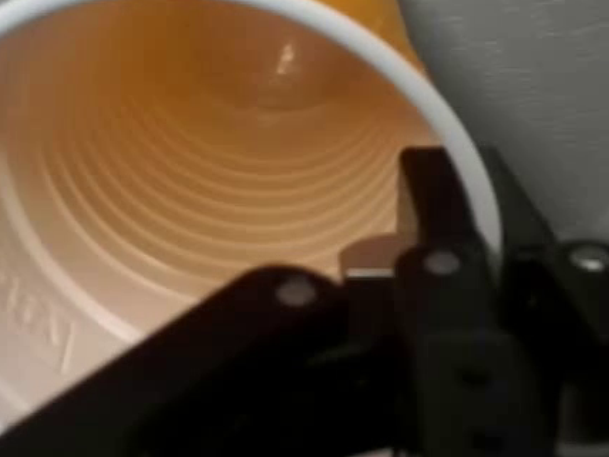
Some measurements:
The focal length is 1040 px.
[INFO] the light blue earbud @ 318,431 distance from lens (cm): no light blue earbud in view
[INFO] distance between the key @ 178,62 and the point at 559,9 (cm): not in this picture
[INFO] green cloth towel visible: no
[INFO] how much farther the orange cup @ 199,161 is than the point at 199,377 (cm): 13
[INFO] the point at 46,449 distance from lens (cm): 10
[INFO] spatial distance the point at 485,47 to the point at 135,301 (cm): 12
